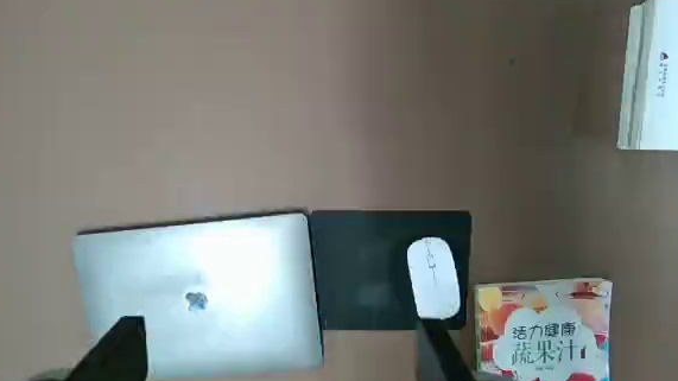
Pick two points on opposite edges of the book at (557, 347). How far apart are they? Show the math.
Real size: about 17.6 cm
Opposite edges: (476, 347), (608, 347)
Size in pixels = 608 - 476 = 132 px
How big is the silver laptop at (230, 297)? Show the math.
Real size: about 30.1 cm
Opposite edges: (86, 311), (314, 289)
Size in pixels = sqrt((314 - 86)^2 + (311 - 289)^2) = 229 px
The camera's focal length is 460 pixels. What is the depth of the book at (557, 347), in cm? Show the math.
Distance = focal length * real size / size in pixels = 460 * 17.6 / 132 = 61.3 cm
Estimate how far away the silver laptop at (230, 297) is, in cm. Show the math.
Distance = focal length * real size / size in pixels = 460 * 30.1 / 229 = 60.5 cm
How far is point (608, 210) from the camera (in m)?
0.590
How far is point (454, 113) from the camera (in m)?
0.571
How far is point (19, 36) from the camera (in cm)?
55.8
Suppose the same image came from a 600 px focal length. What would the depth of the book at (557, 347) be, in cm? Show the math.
Distance = focal length * real size / size in pixels = 600 * 17.6 / 132 = 80.0 cm
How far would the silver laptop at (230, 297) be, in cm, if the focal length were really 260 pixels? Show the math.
Distance = focal length * real size / size in pixels = 260 * 30.1 / 229 = 34.2 cm
